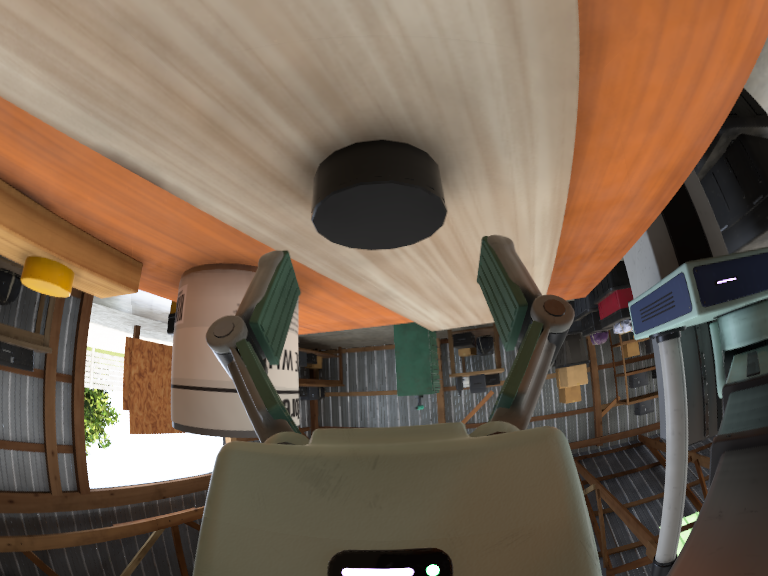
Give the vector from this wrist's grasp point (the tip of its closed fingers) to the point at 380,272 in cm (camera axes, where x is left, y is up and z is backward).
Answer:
(0.4, 0.7, -14.1)

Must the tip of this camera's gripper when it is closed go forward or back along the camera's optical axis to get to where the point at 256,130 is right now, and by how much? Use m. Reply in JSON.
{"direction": "back", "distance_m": 0.023}

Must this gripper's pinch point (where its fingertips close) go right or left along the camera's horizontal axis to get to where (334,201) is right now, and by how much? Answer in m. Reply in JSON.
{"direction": "left", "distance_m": 0.022}

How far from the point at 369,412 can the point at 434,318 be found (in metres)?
7.05

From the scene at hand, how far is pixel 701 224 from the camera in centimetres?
52.4

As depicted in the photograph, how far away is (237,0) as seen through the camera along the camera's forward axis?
0.06 meters

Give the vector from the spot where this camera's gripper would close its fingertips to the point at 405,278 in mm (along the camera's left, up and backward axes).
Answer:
(-19, 2, -159)

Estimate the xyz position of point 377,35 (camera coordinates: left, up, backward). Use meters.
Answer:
(0.002, 0.078, -0.078)

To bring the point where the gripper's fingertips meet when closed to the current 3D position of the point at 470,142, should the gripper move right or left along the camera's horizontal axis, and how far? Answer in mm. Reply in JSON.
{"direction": "right", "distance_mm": 37}

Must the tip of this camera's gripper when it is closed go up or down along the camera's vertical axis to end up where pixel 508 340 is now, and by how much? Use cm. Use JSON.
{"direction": "down", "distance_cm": 2.6}

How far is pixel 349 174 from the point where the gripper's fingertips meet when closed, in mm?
43

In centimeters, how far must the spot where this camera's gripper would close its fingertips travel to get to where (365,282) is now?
16.5

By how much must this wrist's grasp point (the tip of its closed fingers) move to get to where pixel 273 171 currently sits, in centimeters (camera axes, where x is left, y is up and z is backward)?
(5.4, 4.8, -0.3)

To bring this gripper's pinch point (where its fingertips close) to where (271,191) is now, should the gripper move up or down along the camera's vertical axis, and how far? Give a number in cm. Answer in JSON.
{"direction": "up", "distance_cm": 4.3}

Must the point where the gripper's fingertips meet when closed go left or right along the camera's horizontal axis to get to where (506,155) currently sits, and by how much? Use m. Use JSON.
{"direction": "right", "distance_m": 0.057}

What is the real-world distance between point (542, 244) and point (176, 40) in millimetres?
258

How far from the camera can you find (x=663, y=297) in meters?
0.43

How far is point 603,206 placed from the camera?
0.25 meters

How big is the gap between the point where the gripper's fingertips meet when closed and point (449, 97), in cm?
7.5

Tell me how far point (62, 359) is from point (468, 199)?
174.50 inches
